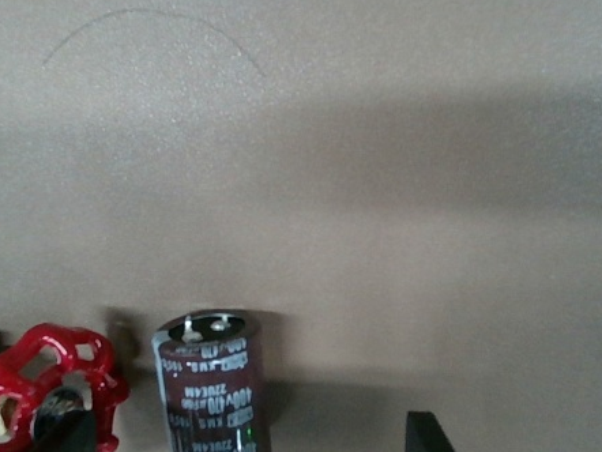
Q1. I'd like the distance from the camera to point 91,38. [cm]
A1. 14.9 centimeters or so.

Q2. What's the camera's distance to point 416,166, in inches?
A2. It's about 5.7 inches away.

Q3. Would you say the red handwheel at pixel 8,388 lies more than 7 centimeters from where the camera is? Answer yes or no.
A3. Yes.

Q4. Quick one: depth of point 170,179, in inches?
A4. 6.1 inches.

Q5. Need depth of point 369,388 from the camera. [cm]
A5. It's about 15.9 centimeters away.

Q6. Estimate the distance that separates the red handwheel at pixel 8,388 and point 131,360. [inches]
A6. Roughly 1.8 inches in a straight line.

